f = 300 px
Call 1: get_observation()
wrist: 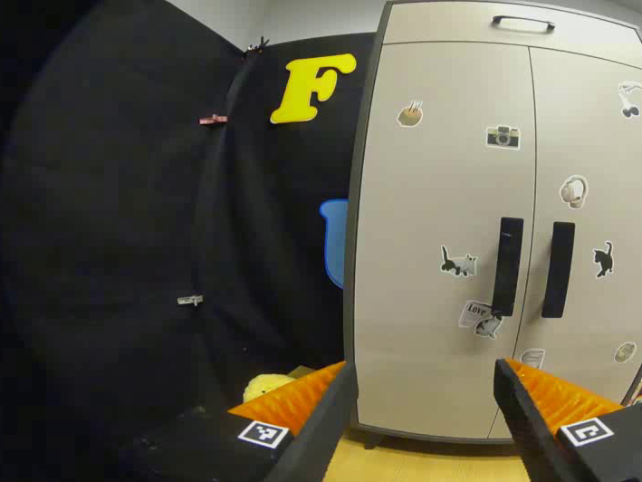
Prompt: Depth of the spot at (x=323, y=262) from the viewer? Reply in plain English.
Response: I'd say 88.9 cm.

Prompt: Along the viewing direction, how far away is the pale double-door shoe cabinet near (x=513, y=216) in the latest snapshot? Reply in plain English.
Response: 31.6 cm, roughly.

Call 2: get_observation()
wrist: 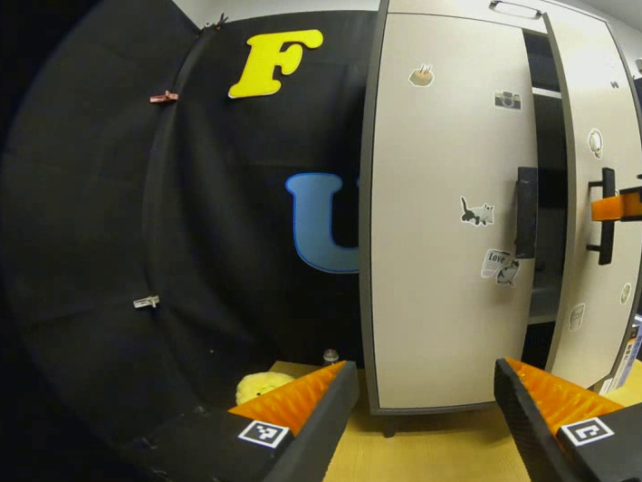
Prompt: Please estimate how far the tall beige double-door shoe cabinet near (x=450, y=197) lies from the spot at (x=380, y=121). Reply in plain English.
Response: That's roughly 16.2 cm.

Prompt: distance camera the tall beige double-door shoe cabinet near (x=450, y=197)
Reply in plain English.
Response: It's 37.1 cm away.

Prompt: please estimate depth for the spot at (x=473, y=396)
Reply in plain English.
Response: Depth: 41.1 cm.

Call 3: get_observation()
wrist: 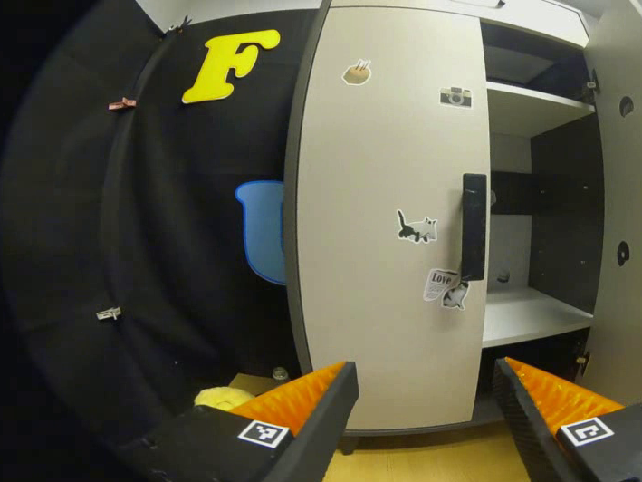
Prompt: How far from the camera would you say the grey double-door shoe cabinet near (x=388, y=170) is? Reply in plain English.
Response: It's 34.5 cm away.

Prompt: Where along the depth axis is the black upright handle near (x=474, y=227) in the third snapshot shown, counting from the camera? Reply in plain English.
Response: That's 30.5 cm.

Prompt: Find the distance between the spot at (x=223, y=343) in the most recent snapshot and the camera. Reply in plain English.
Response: I'd estimate 84.6 cm.

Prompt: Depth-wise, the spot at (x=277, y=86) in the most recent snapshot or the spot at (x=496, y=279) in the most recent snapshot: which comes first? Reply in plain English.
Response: The spot at (x=496, y=279) in the most recent snapshot is closer.

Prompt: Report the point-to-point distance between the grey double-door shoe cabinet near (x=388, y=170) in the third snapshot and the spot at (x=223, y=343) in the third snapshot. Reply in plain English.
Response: It's about 79.7 cm.

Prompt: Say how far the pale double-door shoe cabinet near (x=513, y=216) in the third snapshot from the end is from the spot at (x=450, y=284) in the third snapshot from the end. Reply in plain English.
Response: About 14.1 cm.

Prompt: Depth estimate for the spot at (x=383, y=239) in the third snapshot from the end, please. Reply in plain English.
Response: Estimated at 40.9 cm.

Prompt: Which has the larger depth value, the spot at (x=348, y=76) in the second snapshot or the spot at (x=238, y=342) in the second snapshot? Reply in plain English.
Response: Looks like the spot at (x=238, y=342) in the second snapshot.

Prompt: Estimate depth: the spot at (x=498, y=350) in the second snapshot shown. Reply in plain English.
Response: I'd say 38.6 cm.

